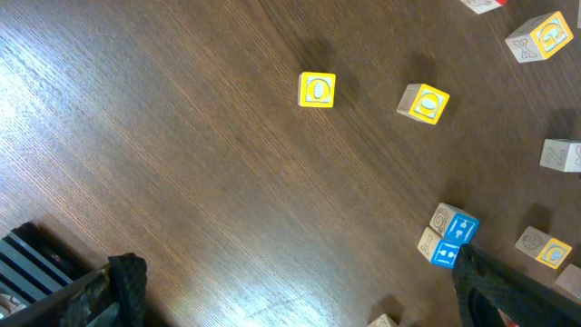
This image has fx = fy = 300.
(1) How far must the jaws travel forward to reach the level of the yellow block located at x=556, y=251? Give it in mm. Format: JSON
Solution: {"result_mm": 178}
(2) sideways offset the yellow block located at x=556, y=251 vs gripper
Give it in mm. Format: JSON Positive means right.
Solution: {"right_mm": 294}
